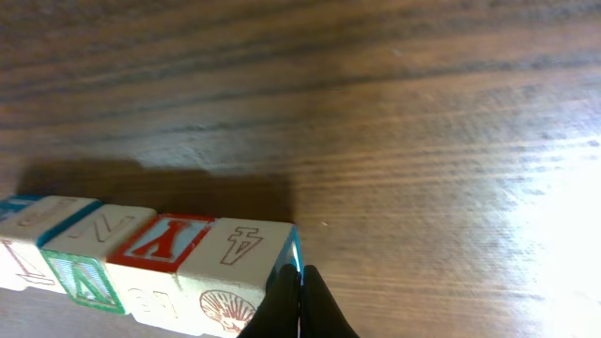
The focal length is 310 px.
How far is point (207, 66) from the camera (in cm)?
9.2
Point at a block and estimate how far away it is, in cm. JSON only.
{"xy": [76, 252], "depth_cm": 10.6}
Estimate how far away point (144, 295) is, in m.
0.102
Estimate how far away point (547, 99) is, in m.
0.070
